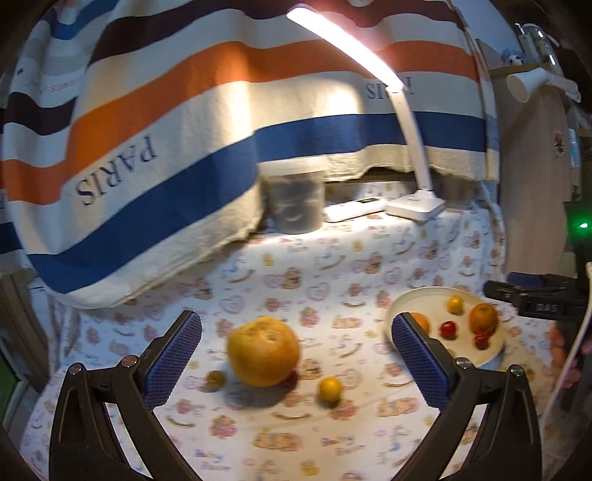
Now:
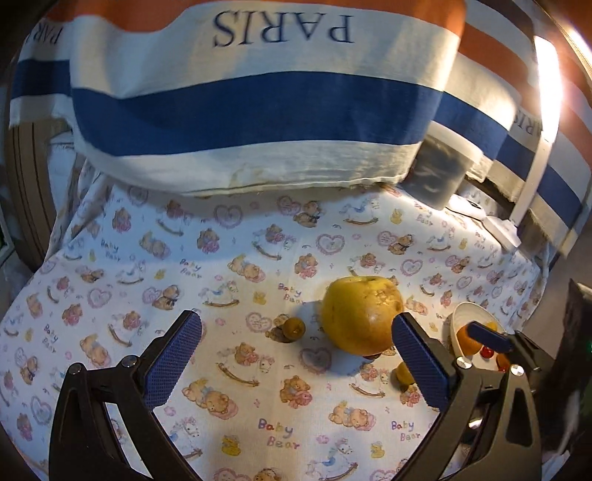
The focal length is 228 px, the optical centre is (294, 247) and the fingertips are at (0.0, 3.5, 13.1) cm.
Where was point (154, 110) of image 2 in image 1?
[75, 257]
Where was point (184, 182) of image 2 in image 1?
[107, 299]
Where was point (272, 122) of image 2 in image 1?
[135, 241]
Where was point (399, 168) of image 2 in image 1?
[237, 224]
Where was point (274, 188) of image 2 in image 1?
[157, 284]
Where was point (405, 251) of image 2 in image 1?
[301, 282]
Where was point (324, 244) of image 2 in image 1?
[228, 306]
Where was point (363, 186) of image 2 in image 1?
[217, 253]
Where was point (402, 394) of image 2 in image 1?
[333, 411]
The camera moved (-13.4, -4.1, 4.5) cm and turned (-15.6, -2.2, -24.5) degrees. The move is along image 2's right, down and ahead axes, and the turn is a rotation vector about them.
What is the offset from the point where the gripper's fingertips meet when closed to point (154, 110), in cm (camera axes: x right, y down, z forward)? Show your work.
In image 1: (75, 257)
Lens distortion: too large to triangulate
Estimated depth ≈ 14.2 cm
Right of the camera ≈ -12.1 cm
Down from the camera ≈ -11.8 cm
From the fingertips = (right, down, depth) - fingertips = (-12.1, -11.8, 14.2) - (0.0, 3.5, 13.1) = (-12.1, -15.3, 1.1) cm
Between the fingers? no
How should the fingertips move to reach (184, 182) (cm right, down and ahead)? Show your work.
In image 1: (107, 299)
Lens distortion: too large to triangulate
Estimated depth ≈ 17.7 cm
Right of the camera ≈ -9.7 cm
Down from the camera ≈ -5.7 cm
From the fingertips = (right, down, depth) - fingertips = (-9.7, -5.7, 17.7) - (0.0, 3.5, 13.1) = (-9.7, -9.2, 4.6) cm
Between the fingers? no
